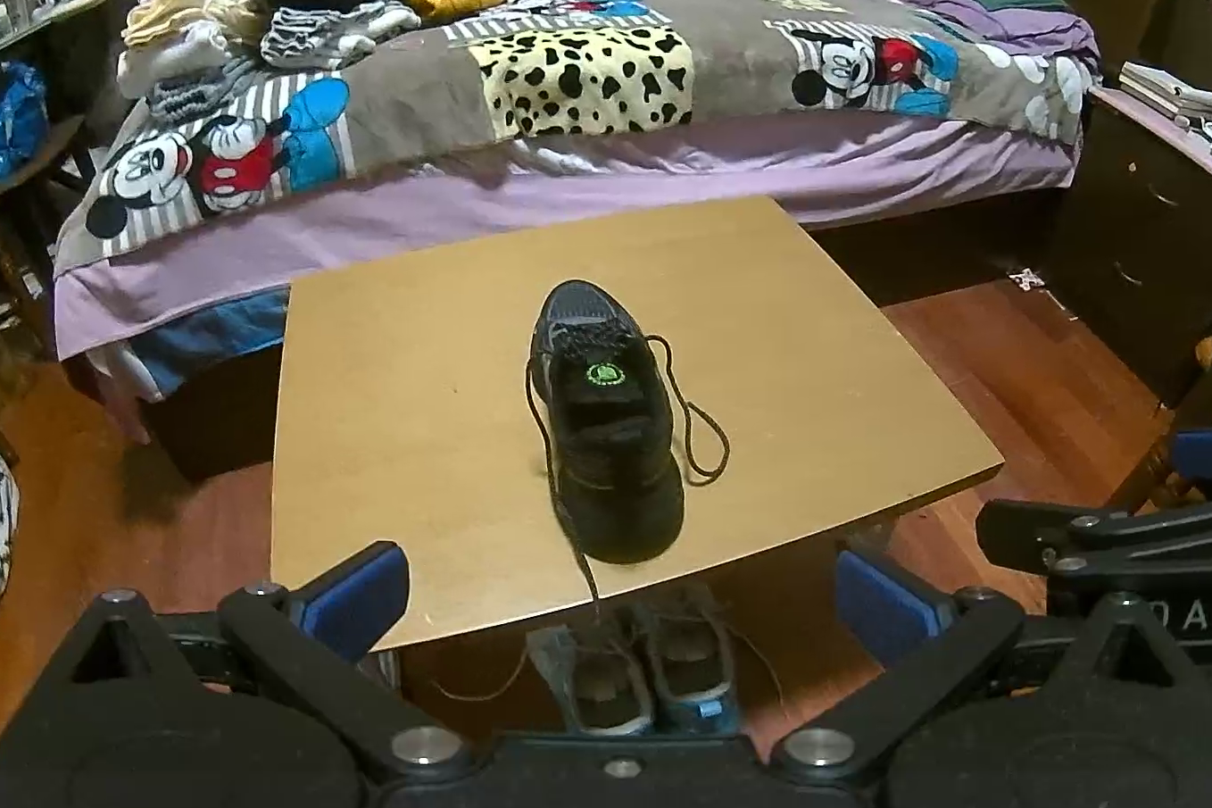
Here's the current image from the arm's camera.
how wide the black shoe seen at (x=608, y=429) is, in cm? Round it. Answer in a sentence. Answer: Edge to edge, the black shoe seen at (x=608, y=429) spans 9 cm.
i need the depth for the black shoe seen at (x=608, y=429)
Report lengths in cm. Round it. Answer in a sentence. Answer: From the lens, the black shoe seen at (x=608, y=429) is about 44 cm away.
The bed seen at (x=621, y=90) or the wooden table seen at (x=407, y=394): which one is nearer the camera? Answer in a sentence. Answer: Depth-wise, of the bed seen at (x=621, y=90) and the wooden table seen at (x=407, y=394), the nearer is the wooden table.
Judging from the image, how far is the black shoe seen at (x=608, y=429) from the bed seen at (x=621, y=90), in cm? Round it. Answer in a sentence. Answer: The straight-line distance between the black shoe seen at (x=608, y=429) and the bed seen at (x=621, y=90) is 57 cm.
